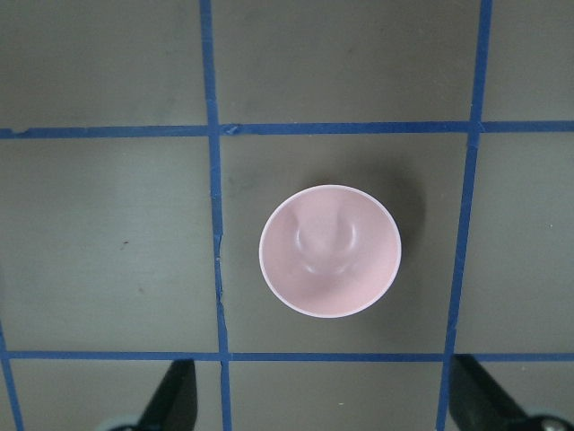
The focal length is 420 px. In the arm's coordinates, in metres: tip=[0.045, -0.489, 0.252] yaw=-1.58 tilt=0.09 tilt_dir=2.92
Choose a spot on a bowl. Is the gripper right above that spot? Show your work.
Bowl: at (329, 244)
Where the gripper would land: (308, 228)
Gap right in the picture ≈ 0.020 m
Gap up in the picture ≈ -0.016 m
Picture right, in the arm's axes = (cos(yaw), sin(yaw)) = (cos(-1.58), sin(-1.58)) = (-0.009, -1.000)
Picture up, in the arm's axes = (-sin(yaw), cos(yaw)) = (1.000, -0.009)
Move = gap right · picture right + gap up · picture up = 0.020 · (-0.009, -1.000) + (-0.016) · (1.000, -0.009) = (-0.016, -0.020) m
New position = tip + move = (0.045, -0.489) + (-0.016, -0.020) = (0.029, -0.509) m
Distance to move = √((-0.016)² + (-0.020)²) = 0.026 m
Lined up (within 0.02 m)? 0.026 ≥ 0.02, so no
